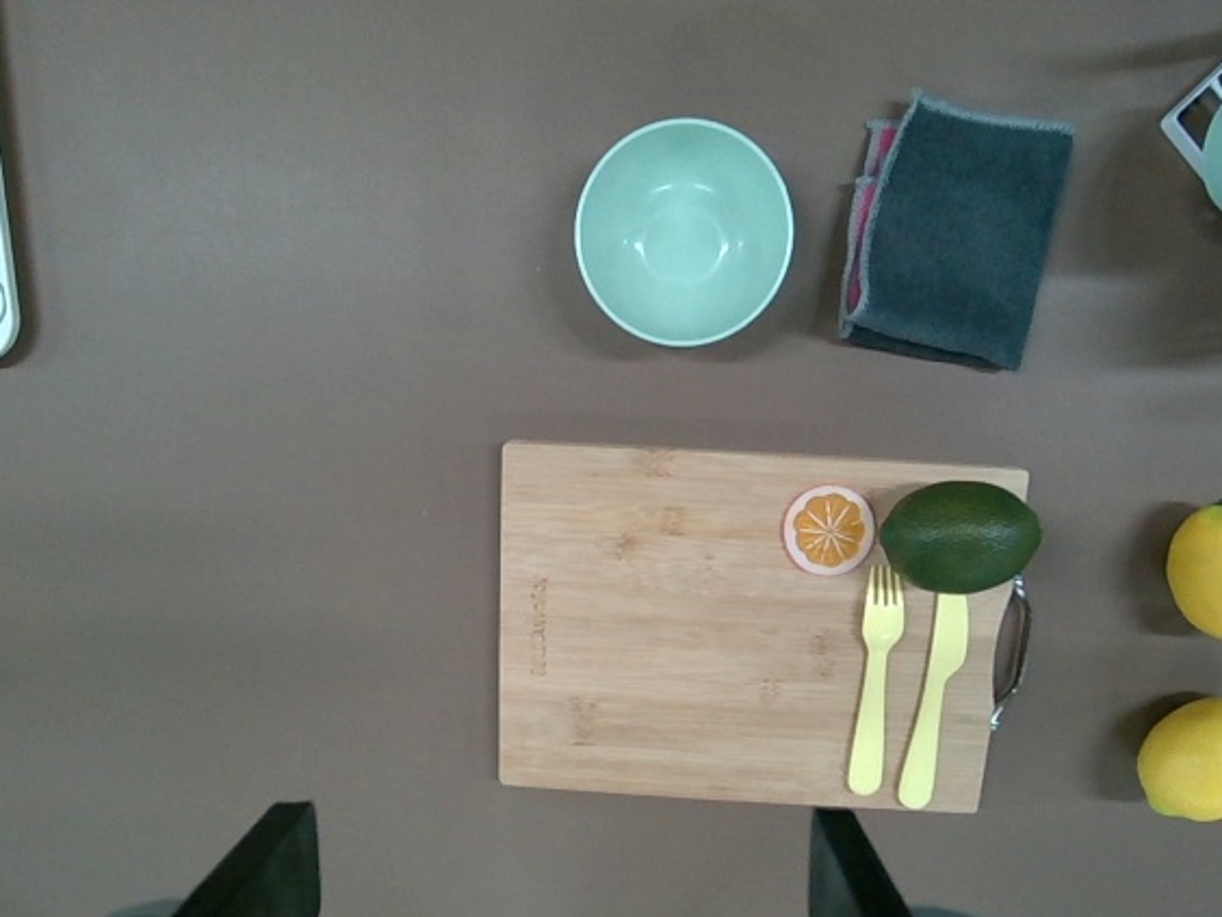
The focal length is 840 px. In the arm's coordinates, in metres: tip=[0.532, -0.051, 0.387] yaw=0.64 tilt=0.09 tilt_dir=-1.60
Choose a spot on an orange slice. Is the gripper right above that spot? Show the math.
Orange slice: pixel (830, 525)
Going straight down, the gripper lands at: (638, 506)
Error right in the picture ≈ 0.120 m
Error up in the picture ≈ -0.012 m
Picture right, in the arm's axes = (cos(yaw), sin(yaw)) = (cos(0.64), sin(0.64)) = (0.802, 0.597)
Picture up, in the arm's axes = (-sin(yaw), cos(yaw)) = (-0.597, 0.802)
Move = error right * picture right + error up * picture up = 0.120 * (0.802, 0.597) + (-0.012) * (-0.597, 0.802) = (0.103, 0.062) m
Target = tip + move = (0.532, -0.051) + (0.103, 0.062) = (0.635, 0.011) m
Distance to move = sqrt(0.103^2 + 0.062^2) = 0.120 m
Lined up (within 0.02 m)? 0.120 >= 0.02, so no
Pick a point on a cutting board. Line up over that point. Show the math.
Cutting board: pixel (681, 666)
Going straight down, the gripper lands at: (638, 506)
Error right in the picture ≈ 0.027 m
Error up in the picture ≈ -0.108 m
Picture right, in the arm's axes = (cos(yaw), sin(yaw)) = (cos(0.64), sin(0.64)) = (0.802, 0.597)
Picture up, in the arm's axes = (-sin(yaw), cos(yaw)) = (-0.597, 0.802)
Move = error right * picture right + error up * picture up = 0.027 * (0.802, 0.597) + (-0.108) * (-0.597, 0.802) = (0.086, -0.070) m
Target = tip + move = (0.532, -0.051) + (0.086, -0.070) = (0.618, -0.121) m
Distance to move = sqrt(0.086^2 + (-0.070)^2) = 0.111 m
Lined up already (within 0.02 m)? 0.111 >= 0.02, so no
